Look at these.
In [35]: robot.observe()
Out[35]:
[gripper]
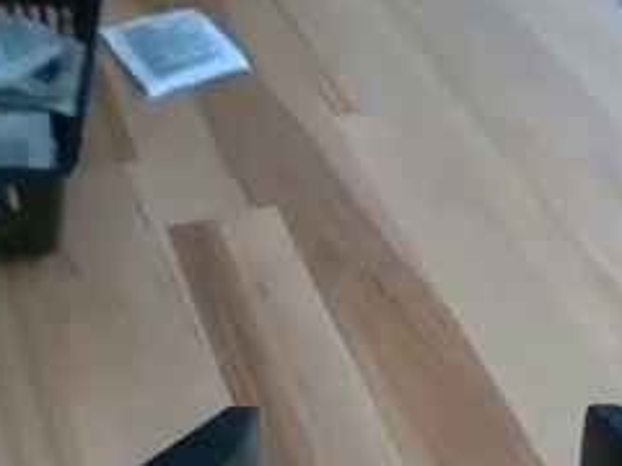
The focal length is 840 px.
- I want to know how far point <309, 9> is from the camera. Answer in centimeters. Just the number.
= 44.6
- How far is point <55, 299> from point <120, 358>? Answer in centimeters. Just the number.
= 3.5
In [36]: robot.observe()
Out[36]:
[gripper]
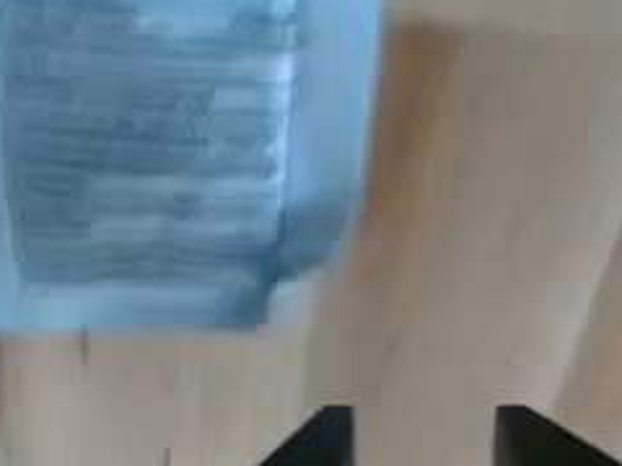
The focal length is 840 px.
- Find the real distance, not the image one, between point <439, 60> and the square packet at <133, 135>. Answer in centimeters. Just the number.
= 4.0
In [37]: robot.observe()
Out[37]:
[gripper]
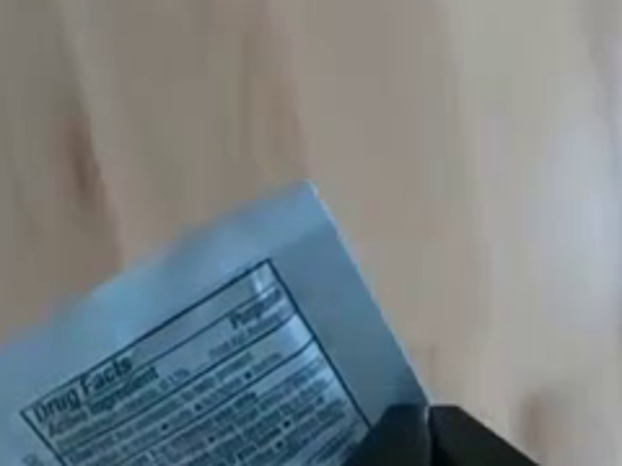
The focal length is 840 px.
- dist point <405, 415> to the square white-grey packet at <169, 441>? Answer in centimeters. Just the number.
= 2.9
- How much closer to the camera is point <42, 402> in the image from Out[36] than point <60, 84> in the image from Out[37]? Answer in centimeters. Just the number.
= 3.2
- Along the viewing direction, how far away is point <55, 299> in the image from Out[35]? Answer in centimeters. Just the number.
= 29.7
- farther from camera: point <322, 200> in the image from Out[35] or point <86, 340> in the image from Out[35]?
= point <322, 200> in the image from Out[35]
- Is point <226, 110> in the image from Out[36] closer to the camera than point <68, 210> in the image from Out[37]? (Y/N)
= Y
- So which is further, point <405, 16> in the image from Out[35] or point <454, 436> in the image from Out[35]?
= point <405, 16> in the image from Out[35]
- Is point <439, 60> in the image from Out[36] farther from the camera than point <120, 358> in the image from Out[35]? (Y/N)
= N
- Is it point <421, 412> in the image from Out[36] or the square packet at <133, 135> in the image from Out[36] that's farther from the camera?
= point <421, 412> in the image from Out[36]
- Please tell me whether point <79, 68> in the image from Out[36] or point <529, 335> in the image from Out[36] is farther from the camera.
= point <529, 335> in the image from Out[36]
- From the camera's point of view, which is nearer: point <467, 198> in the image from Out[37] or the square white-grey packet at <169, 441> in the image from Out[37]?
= square white-grey packet at <169, 441> in the image from Out[37]
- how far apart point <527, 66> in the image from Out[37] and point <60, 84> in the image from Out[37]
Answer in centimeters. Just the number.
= 11.4
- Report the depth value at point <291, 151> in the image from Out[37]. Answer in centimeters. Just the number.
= 18.7
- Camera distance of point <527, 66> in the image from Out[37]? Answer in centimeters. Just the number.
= 21.3
